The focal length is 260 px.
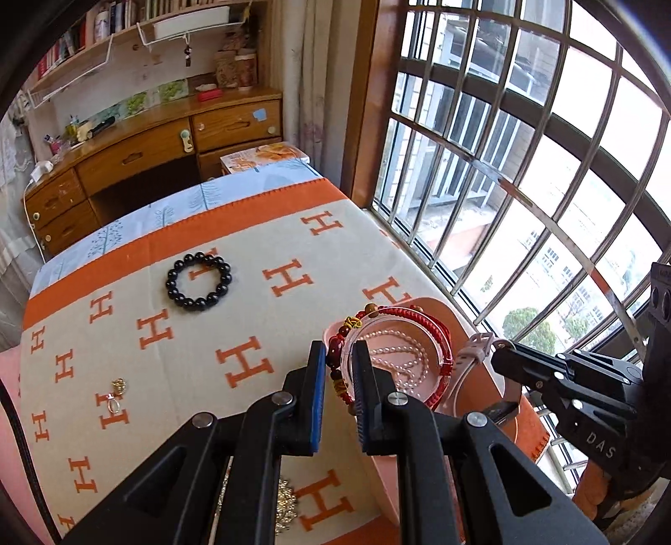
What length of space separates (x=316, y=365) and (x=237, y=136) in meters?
0.962

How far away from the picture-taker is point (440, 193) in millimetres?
661

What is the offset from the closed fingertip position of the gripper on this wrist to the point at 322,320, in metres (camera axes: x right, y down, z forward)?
(-0.012, 0.003, 0.139)

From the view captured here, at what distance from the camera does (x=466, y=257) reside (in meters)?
0.653

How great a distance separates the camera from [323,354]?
0.366 ft

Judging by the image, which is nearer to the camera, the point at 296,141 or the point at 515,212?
the point at 515,212

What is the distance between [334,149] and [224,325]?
85.4 centimetres

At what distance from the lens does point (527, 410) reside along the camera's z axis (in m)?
0.207

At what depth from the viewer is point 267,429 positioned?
6.4cm

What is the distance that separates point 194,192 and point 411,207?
66.1 cm

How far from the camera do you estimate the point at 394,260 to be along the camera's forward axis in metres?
0.330

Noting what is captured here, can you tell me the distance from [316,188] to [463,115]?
0.428 metres

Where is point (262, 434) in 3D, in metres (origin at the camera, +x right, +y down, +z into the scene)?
(-0.020, 0.042, 0.062)

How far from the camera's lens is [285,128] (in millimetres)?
845

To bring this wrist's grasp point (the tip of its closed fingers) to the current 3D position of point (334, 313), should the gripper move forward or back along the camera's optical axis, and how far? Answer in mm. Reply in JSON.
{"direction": "forward", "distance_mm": 145}

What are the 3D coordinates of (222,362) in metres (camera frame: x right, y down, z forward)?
(-0.111, 0.076, 0.230)

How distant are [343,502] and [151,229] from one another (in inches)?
17.79

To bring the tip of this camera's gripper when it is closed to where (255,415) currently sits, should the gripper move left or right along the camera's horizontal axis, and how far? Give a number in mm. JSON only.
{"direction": "left", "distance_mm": 24}

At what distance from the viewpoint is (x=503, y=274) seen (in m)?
0.540

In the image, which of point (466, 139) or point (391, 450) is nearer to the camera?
point (391, 450)

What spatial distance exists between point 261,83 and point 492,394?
4.241 feet

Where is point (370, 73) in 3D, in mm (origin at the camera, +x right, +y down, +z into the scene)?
(106, -612, 559)

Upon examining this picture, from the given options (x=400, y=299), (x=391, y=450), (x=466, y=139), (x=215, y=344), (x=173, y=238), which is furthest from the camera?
(x=466, y=139)

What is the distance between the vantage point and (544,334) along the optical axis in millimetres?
463

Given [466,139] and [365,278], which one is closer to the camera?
[365,278]

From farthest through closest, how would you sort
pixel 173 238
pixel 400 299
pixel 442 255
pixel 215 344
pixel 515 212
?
pixel 442 255 > pixel 515 212 > pixel 173 238 > pixel 400 299 > pixel 215 344

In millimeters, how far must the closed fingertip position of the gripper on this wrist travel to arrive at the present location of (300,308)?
150
